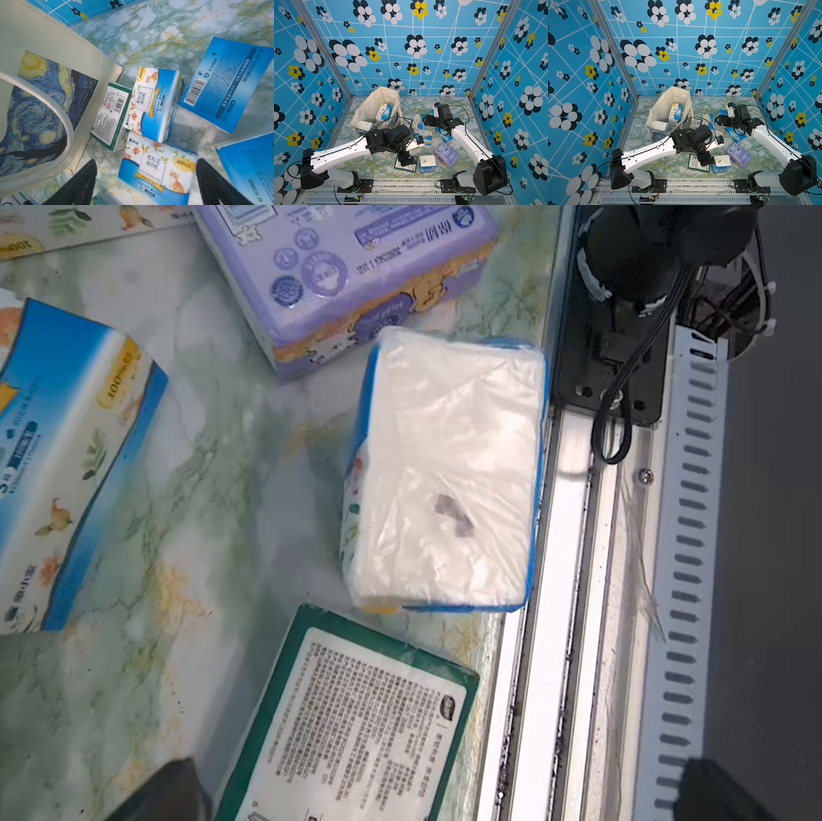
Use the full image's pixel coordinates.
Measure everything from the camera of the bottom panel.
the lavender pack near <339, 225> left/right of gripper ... left
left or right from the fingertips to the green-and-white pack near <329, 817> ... left
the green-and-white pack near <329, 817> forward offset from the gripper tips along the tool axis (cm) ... 8.7
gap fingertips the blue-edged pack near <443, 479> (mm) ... 108
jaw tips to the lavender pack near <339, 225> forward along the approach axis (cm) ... 23.7
